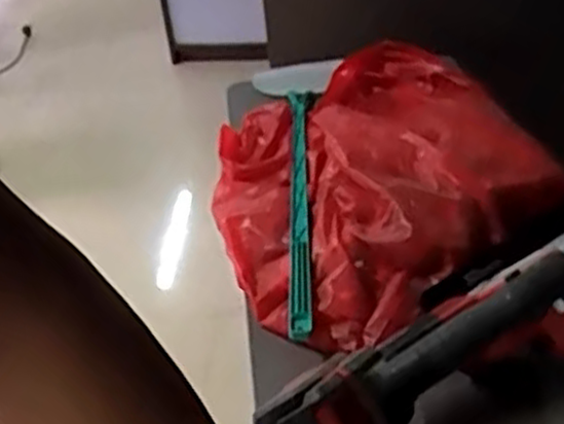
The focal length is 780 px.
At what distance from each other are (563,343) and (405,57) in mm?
514

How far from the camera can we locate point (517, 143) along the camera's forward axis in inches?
32.16

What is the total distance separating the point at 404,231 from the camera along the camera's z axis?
705 mm

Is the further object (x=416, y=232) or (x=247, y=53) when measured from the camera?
(x=247, y=53)

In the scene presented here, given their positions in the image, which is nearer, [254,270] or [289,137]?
[254,270]

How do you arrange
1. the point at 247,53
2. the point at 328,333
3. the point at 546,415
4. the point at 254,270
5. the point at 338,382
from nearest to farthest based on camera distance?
1. the point at 338,382
2. the point at 546,415
3. the point at 328,333
4. the point at 254,270
5. the point at 247,53

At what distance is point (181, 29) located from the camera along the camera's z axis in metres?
2.194

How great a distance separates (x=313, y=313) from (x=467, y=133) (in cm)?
28.8

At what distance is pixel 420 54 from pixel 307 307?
458 mm

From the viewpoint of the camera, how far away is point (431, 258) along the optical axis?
70.4 cm

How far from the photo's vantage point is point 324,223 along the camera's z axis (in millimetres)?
783

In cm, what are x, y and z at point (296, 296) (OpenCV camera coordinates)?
(1.3, 7.7, 71.0)

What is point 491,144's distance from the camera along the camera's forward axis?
0.811m

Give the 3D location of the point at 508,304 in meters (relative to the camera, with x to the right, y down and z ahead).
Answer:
(0.158, 0.064, 0.542)

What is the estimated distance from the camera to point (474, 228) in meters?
0.705

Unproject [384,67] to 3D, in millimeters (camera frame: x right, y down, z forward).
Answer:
(134, -189, 1021)

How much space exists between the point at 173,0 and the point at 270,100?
4.124 ft

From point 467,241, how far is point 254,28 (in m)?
1.343

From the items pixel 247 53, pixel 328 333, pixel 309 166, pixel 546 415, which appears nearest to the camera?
pixel 546 415

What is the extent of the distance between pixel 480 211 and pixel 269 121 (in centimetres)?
35.5

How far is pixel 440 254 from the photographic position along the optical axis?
69.9cm

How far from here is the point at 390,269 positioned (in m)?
0.725

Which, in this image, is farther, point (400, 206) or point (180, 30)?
point (180, 30)
